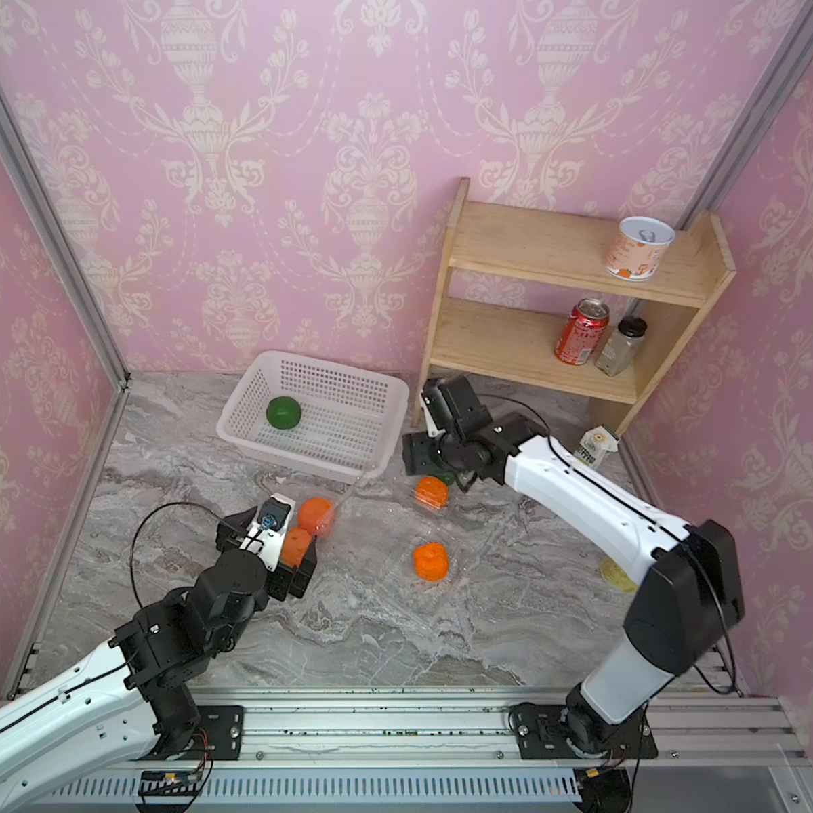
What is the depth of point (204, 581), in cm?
52.2
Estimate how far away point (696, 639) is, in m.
0.46
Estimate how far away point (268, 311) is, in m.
1.12
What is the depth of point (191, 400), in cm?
118.4
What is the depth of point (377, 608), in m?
0.88
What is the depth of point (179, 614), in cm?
58.1
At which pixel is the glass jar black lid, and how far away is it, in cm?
(617, 359), 89.8 cm
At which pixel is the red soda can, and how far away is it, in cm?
(579, 335), 88.5 cm
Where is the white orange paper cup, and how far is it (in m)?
(637, 253), 0.724 m
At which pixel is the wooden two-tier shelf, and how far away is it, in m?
(567, 254), 0.802 m
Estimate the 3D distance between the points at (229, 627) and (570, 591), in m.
0.64
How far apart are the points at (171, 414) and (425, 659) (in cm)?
73.9
